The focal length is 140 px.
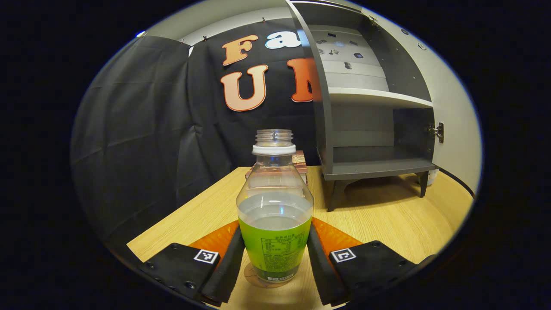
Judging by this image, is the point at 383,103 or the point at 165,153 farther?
the point at 165,153

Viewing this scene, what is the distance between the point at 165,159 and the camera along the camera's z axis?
1.877ft

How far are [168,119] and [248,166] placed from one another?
0.59 metres

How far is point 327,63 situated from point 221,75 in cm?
63.9

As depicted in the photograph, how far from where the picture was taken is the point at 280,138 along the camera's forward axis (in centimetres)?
9.7

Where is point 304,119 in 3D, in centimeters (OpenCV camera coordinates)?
(14.7, -20.7, 64.9)

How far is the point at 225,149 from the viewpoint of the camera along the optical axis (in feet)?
2.77

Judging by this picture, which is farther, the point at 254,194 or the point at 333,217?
the point at 333,217

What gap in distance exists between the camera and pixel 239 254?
0.282 ft

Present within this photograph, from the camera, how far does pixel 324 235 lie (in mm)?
92

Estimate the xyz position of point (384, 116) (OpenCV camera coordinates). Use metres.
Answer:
(0.439, -0.179, 0.398)

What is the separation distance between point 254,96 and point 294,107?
23.4 centimetres

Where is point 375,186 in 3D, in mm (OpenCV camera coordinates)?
(352, 120, 377)

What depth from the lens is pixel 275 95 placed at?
65.2 centimetres

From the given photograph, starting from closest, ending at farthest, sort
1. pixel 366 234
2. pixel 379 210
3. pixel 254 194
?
pixel 254 194
pixel 366 234
pixel 379 210

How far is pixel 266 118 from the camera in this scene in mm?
703

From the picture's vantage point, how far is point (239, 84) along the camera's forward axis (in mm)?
680

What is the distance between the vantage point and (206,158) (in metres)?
0.82

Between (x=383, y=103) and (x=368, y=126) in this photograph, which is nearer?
(x=383, y=103)

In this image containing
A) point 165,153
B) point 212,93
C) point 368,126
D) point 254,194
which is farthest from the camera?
point 212,93

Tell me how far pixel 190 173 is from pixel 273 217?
81.0 cm

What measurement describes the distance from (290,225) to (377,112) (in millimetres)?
561

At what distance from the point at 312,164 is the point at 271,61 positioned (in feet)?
2.32
